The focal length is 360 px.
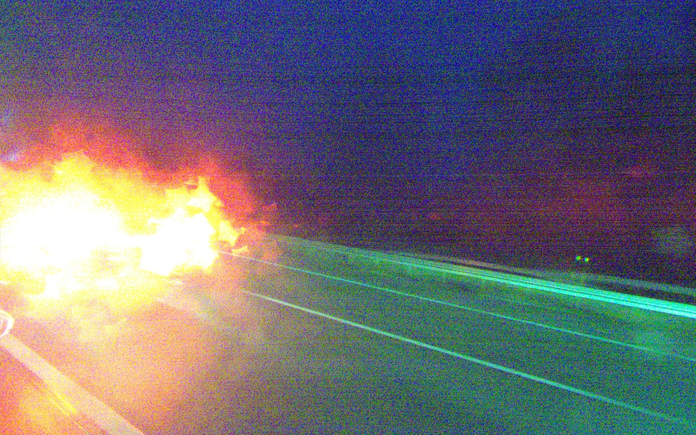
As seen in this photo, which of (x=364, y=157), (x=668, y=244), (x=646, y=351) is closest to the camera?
(x=646, y=351)

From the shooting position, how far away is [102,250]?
336cm

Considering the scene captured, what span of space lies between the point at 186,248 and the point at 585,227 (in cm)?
2382

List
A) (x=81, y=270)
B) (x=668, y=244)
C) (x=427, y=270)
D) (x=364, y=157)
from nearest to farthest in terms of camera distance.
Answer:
(x=81, y=270)
(x=427, y=270)
(x=668, y=244)
(x=364, y=157)

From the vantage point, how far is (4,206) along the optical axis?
4.71 metres

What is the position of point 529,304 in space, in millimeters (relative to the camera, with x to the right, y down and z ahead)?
(5496, 2266, 10906)

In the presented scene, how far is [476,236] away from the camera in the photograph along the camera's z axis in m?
24.8

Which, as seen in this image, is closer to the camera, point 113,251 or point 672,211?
point 113,251

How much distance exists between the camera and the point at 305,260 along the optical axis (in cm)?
1530

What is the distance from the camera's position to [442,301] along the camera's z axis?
8.94 meters

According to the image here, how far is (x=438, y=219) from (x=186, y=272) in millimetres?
23273

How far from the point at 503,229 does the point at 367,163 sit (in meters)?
23.0

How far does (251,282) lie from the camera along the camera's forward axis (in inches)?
321

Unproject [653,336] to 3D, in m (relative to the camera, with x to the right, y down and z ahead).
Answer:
(6.95, 2.41, 8.18)

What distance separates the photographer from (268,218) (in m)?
27.3

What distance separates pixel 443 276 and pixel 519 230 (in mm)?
12371

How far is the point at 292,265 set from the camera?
1161 centimetres

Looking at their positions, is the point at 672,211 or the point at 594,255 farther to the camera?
the point at 672,211

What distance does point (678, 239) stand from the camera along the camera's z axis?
20778 mm

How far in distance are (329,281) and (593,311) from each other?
7.69 meters

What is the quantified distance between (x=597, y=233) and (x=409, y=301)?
18018mm

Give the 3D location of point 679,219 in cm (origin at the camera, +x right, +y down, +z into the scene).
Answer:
(2134, -46, 2314)

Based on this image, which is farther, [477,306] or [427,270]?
[427,270]
